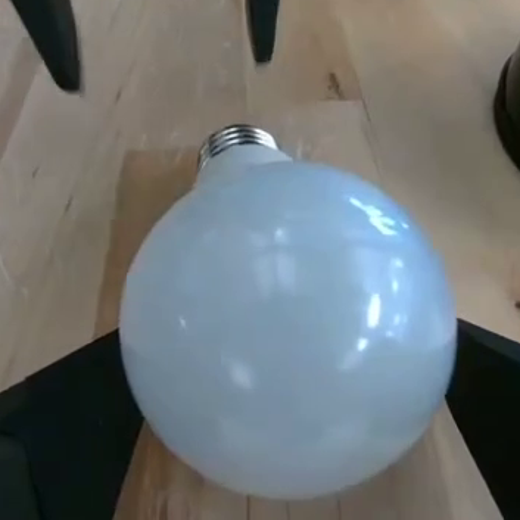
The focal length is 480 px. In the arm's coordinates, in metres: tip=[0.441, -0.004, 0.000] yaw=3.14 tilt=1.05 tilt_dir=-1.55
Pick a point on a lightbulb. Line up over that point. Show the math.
Lightbulb: at (286, 321)
Where the gripper would land: (298, 337)
Error right in the picture ≈ -0.004 m
Error up in the picture ≈ -0.019 m, ignoring height (the point only appears above the landing spot because of the viewpoint)
Picture right, in the arm's axes = (cos(yaw), sin(yaw)) = (cos(3.14), sin(3.14)) = (-1.000, 0.002)
Picture up, in the arm's axes = (-sin(yaw), cos(yaw)) = (-0.002, -1.000)
Move = error right × picture right + error up × picture up = -0.004 × (-1.000, 0.002) + (-0.019) × (-0.002, -1.000) = (0.004, 0.019) m
New position = tip + move = (0.441, -0.004) + (0.004, 0.019) = (0.445, 0.015) m
Length of the move = √(0.004² + 0.019²) = 0.019 m
Lined up before the move (within 0.02 m)? 0.019 < 0.02, so yes
